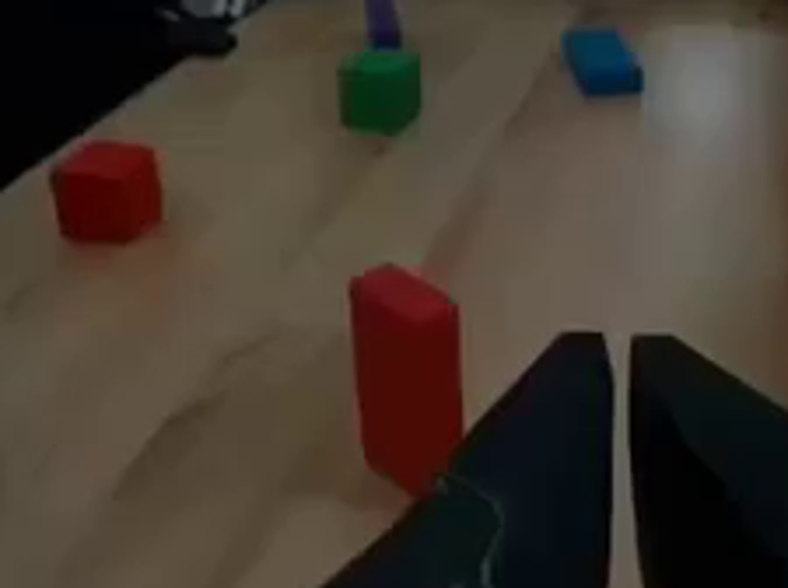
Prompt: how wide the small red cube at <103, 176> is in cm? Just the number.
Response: 3.9

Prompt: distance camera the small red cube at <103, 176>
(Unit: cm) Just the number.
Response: 43.8

